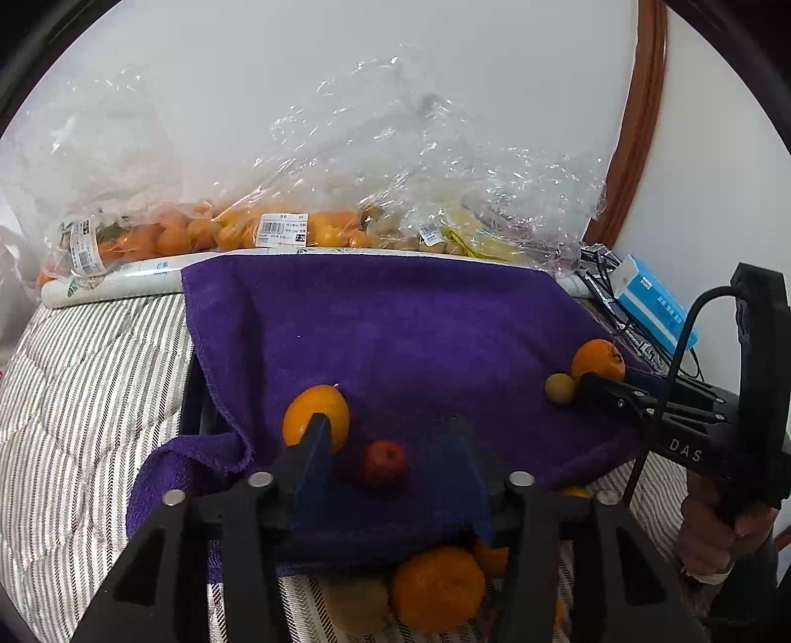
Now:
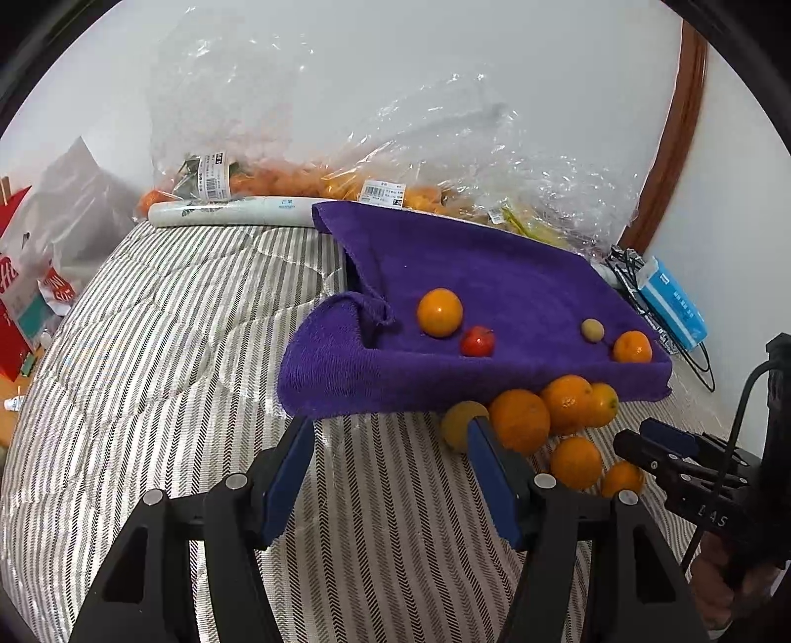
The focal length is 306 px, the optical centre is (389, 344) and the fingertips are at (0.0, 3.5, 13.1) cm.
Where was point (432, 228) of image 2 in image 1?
[339, 273]
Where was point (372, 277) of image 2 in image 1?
[232, 384]
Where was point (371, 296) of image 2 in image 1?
[217, 429]
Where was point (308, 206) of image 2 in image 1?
[179, 272]
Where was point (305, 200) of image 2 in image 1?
[182, 260]
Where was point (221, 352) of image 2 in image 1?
[92, 493]
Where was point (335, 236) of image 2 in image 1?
[191, 321]
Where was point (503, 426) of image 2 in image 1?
[412, 614]
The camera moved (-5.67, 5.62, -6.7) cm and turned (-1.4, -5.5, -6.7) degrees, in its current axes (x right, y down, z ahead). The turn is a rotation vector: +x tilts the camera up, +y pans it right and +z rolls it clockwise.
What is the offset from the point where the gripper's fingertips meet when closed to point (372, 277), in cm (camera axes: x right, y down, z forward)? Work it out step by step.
Match in image 1: (232, 384)
Lens distortion: too large to triangulate
Depth by eye ≈ 21.3 cm
Right of the camera = (x - centre x) · depth / focal length = (372 - 389) · 21.3 / 306 = -1.2 cm
Down from the camera = (y - centre y) · depth / focal length = (277 - 344) · 21.3 / 306 = -4.7 cm
Offset = (right, down, depth) - fingertips = (-1.2, -4.7, 21.3) - (0.0, 3.5, 13.1) = (-1.2, -8.2, 8.2) cm
Between the fingers? no
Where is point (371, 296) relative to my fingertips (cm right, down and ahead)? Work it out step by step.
Match in image 1: (217, 429)
Lens distortion: too large to triangulate
Depth by eye ≈ 19.7 cm
Right of the camera = (x - centre x) · depth / focal length = (371 - 389) · 19.7 / 306 = -1.2 cm
Down from the camera = (y - centre y) · depth / focal length = (296 - 344) · 19.7 / 306 = -3.1 cm
Offset = (right, down, depth) - fingertips = (-1.2, -3.1, 19.7) - (0.0, 3.5, 13.1) = (-1.2, -6.6, 6.6) cm
Between the fingers? no
